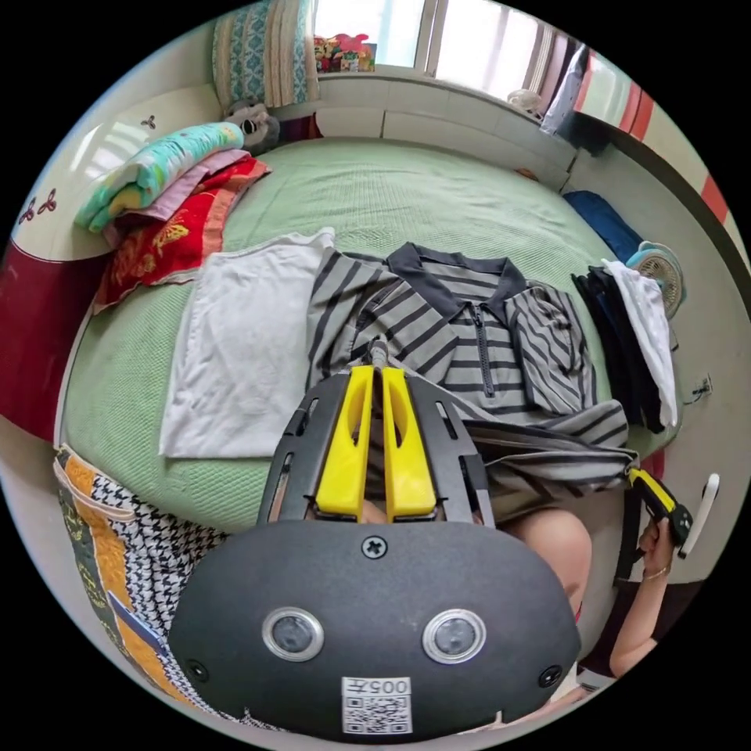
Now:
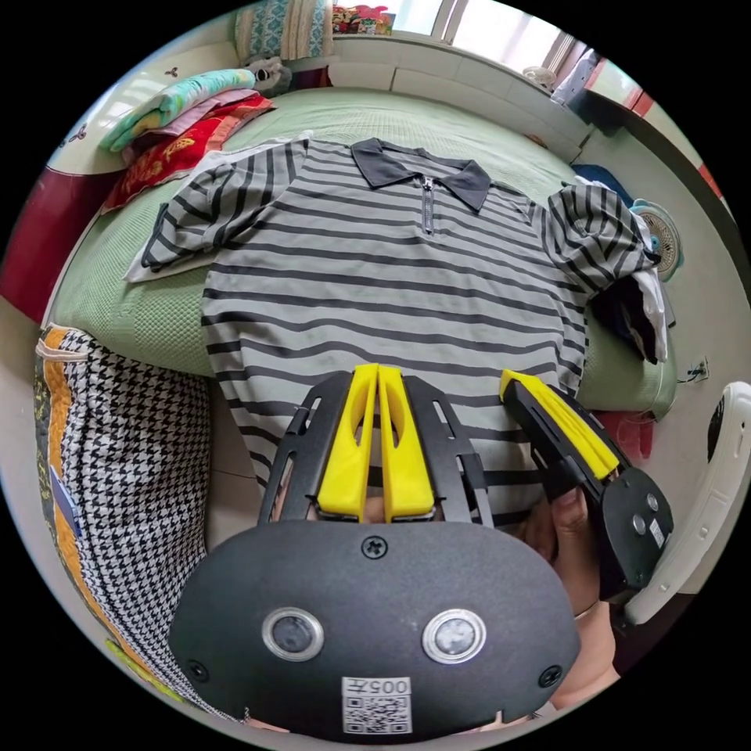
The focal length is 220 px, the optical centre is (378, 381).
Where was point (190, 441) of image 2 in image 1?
hidden
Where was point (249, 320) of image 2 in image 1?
hidden
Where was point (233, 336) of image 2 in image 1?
hidden
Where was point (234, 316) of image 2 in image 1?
hidden
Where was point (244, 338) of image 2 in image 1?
hidden
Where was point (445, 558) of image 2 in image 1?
on the gripper
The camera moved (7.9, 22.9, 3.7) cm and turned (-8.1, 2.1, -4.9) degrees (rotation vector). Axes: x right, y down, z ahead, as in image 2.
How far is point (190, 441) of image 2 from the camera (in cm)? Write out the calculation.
Match in image 1: hidden, so can't triangulate
Depth by eye ~ 47.0 cm
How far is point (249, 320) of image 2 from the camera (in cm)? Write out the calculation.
Match in image 1: hidden, so can't triangulate
Depth by eye ~ 22.8 cm
